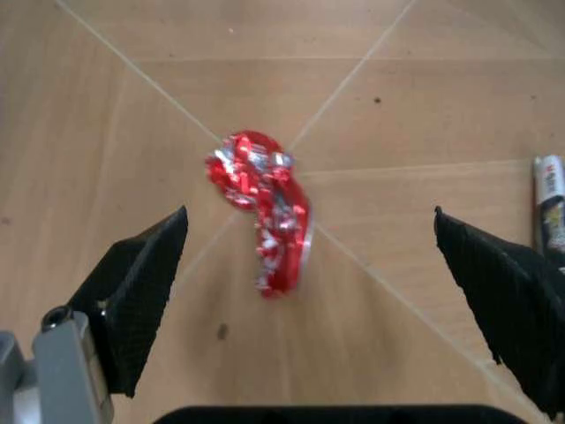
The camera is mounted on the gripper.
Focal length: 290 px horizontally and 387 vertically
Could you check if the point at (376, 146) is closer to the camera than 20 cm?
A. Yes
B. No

B. No

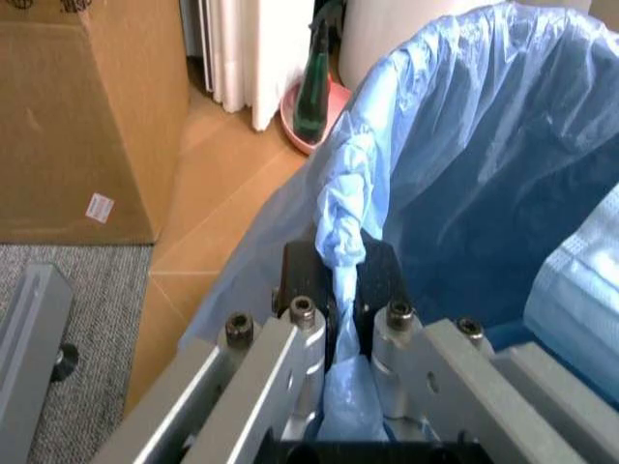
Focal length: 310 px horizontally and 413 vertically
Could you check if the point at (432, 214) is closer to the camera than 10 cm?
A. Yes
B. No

B. No

